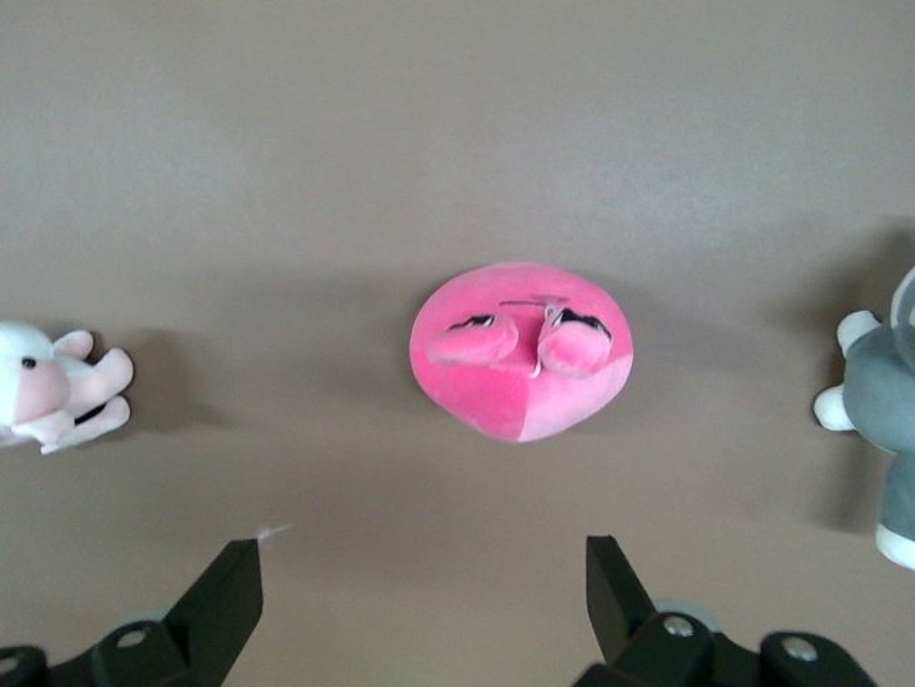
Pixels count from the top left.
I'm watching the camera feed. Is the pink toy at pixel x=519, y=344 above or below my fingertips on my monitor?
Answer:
above
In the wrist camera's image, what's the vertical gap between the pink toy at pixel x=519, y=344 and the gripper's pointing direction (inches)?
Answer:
up by 1.3 inches
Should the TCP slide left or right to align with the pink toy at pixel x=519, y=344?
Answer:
right
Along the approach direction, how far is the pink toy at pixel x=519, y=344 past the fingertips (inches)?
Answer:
9.2 inches
